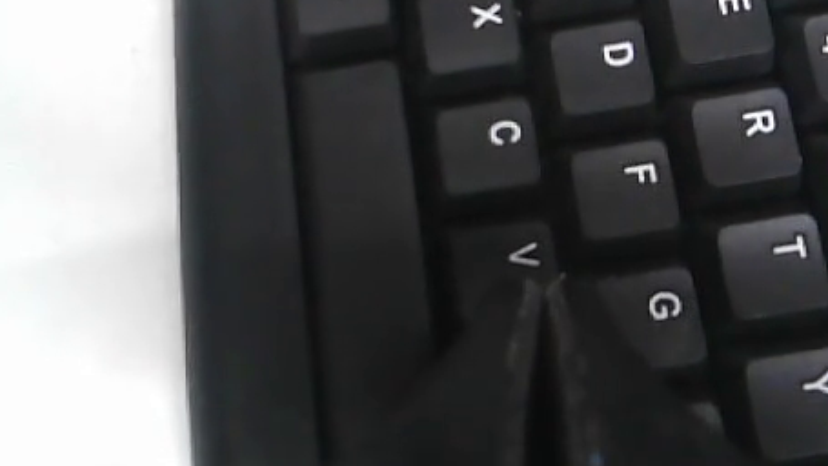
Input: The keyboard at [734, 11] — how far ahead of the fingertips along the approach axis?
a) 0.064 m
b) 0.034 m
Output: b)
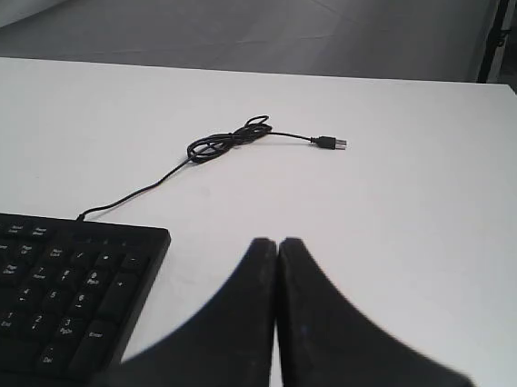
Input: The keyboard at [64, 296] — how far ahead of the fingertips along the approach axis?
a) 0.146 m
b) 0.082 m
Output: a)
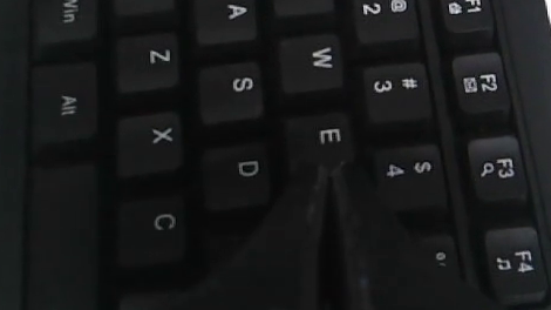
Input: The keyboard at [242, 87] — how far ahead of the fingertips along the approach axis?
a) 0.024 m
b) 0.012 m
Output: a)
